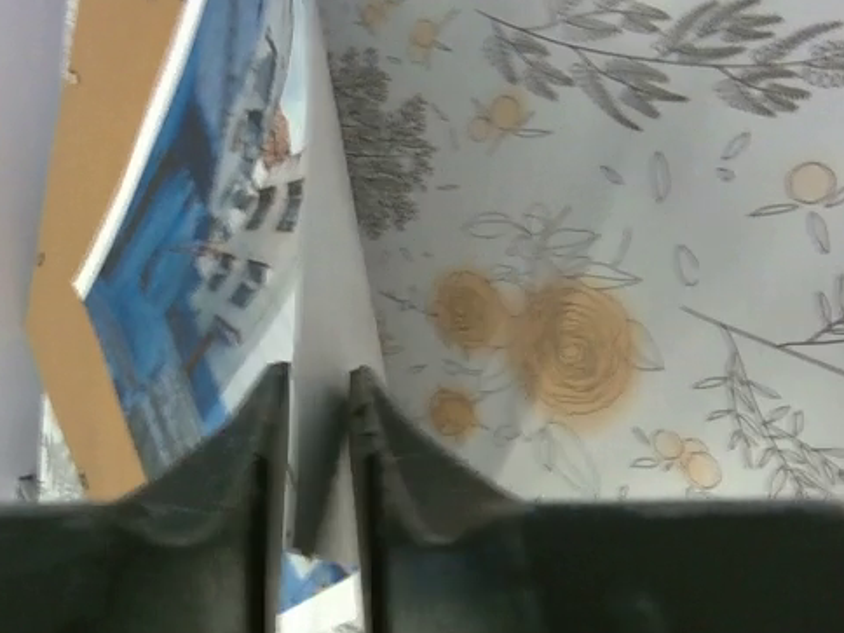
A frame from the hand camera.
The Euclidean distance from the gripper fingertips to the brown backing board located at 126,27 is 36.3 cm.
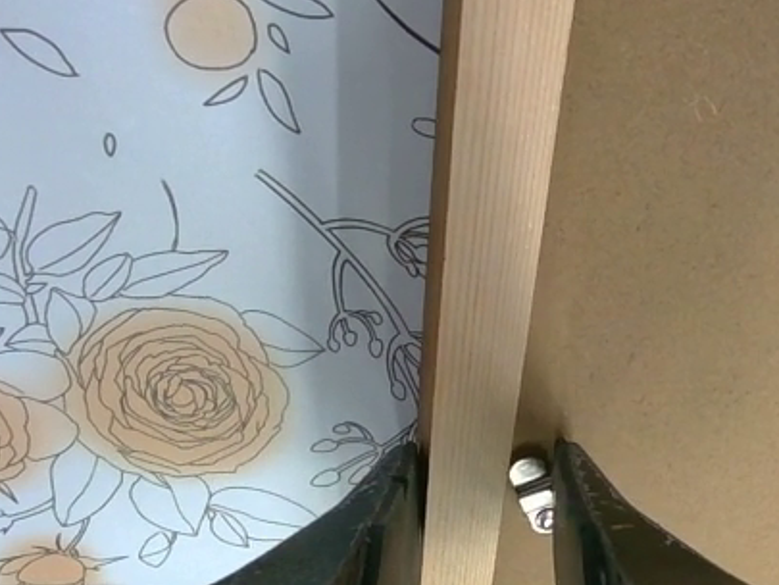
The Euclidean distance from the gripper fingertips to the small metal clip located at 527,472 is 1.1 cm.
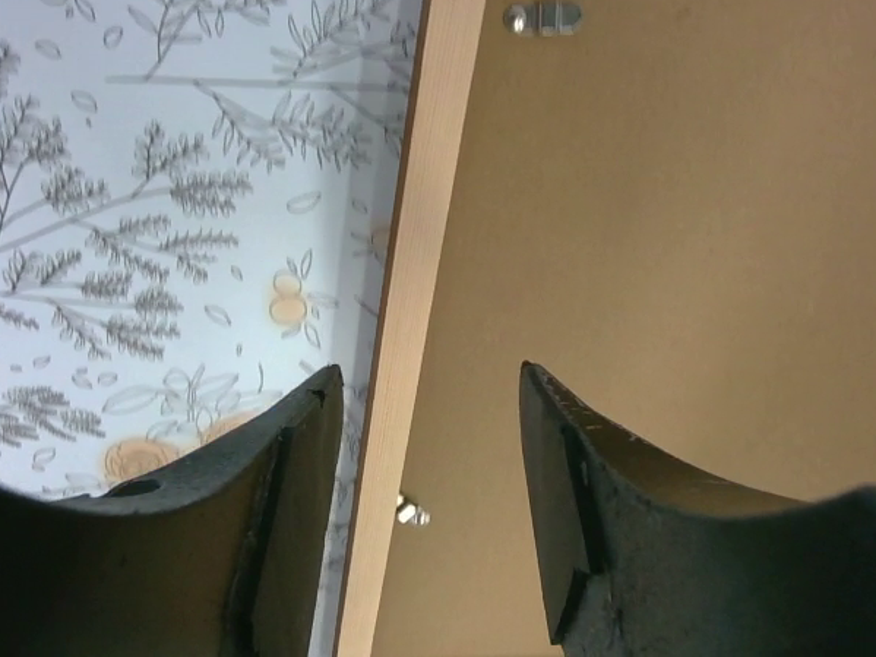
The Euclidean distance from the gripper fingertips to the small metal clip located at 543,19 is 11.1 cm.
